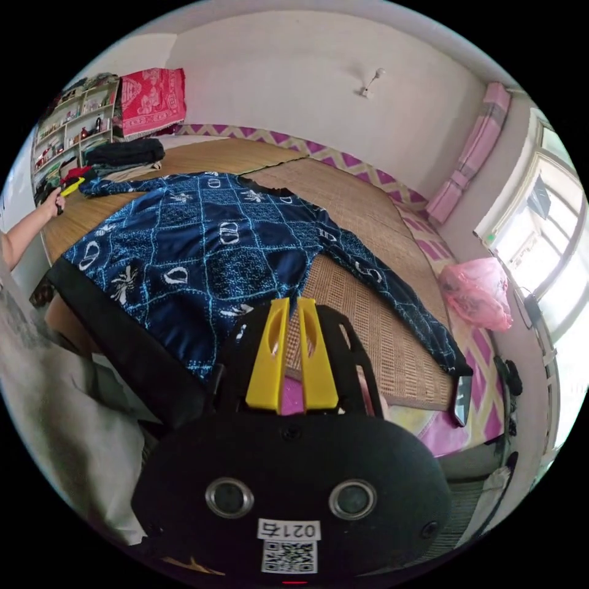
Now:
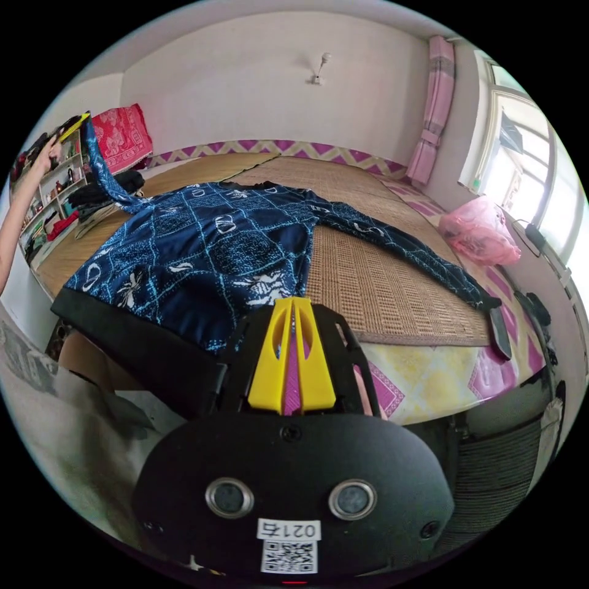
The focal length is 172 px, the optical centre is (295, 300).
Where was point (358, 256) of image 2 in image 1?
[348, 299]
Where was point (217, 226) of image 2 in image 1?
[220, 234]
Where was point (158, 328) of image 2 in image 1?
[145, 333]
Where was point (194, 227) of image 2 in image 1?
[198, 229]
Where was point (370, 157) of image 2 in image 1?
[395, 183]
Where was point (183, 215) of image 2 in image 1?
[191, 208]
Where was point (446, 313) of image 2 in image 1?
[414, 374]
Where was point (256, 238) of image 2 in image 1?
[255, 259]
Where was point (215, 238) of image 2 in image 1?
[215, 248]
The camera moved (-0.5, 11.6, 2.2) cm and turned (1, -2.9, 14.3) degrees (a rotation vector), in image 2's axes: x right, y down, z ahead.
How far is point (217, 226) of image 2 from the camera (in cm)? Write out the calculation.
Match in image 1: (220, 234)
Lens distortion: too large to triangulate
Depth ~ 59.5 cm
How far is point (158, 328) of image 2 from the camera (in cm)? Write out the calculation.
Match in image 1: (145, 333)
Lens distortion: too large to triangulate
Depth ~ 33.7 cm
